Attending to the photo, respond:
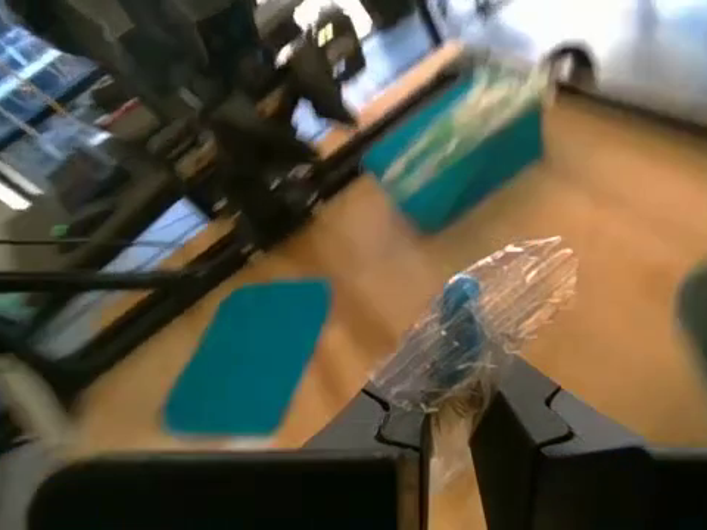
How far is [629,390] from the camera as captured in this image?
0.302m

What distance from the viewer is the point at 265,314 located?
1.888ft

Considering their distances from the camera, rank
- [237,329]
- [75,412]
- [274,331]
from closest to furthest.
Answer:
[274,331], [237,329], [75,412]

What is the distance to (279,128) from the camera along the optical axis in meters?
0.327

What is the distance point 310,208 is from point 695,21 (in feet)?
6.852

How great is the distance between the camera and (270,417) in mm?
464

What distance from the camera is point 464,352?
86 millimetres

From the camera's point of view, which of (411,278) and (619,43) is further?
(619,43)

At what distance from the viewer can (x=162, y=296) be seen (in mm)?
696

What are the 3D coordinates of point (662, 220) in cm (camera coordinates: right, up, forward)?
(25.6, 3.7, 36.9)

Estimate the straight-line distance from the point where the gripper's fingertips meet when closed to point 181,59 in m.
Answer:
0.368

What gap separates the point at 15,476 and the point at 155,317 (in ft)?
0.884

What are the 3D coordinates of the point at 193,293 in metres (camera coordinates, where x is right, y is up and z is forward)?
(-0.217, -0.039, 0.682)

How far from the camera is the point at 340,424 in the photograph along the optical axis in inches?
2.54

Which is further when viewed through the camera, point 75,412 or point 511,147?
point 75,412

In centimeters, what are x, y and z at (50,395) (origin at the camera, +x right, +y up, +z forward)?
(-38.9, -16.9, 66.0)

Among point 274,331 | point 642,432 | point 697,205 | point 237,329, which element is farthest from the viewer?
point 237,329

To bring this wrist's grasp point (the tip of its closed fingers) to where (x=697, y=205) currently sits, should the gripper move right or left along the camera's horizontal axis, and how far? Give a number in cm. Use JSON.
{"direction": "right", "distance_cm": 25.7}

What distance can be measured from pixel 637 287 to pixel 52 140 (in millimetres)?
3640

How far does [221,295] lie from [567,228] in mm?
445

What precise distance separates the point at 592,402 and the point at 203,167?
324mm

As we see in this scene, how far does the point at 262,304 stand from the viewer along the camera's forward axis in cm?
59.3

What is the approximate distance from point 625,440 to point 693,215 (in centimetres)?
38.8

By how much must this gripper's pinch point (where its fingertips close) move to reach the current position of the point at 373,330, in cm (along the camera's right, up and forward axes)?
(-0.2, -4.6, 36.1)

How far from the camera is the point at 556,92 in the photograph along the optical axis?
0.554 m

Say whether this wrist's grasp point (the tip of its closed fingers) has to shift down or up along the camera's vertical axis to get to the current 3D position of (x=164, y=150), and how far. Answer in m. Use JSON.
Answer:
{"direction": "up", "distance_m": 0.097}

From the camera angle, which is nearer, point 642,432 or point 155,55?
point 642,432
